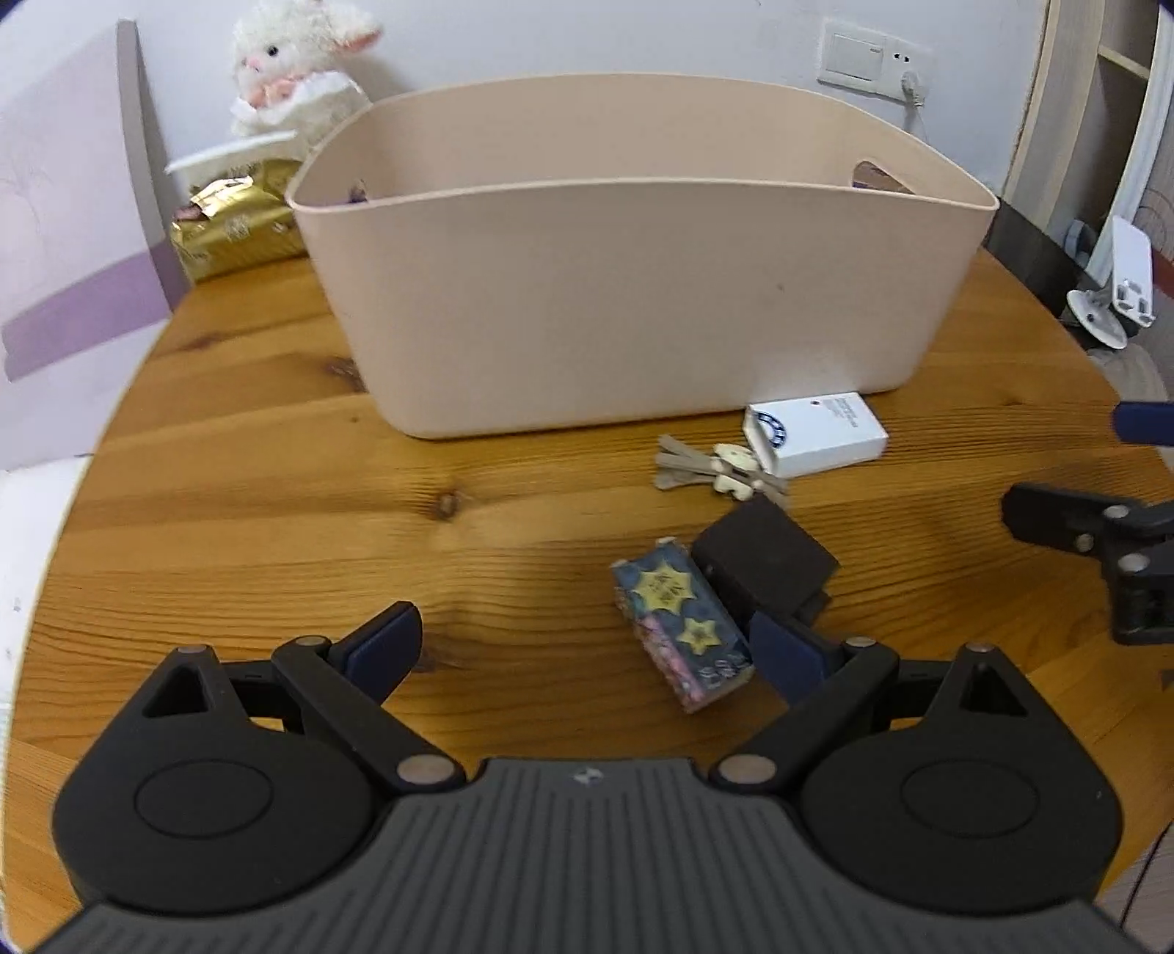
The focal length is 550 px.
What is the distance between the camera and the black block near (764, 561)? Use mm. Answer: The depth is 166 mm.
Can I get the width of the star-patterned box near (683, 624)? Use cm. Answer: About 2.8 cm, judging by the image.
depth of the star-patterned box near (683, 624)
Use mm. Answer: The camera is 164 mm from the star-patterned box near (683, 624).
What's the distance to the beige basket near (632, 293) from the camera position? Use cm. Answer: Close to 17.6 cm.
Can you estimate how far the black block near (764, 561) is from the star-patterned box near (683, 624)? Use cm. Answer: It comes to 3.2 cm.
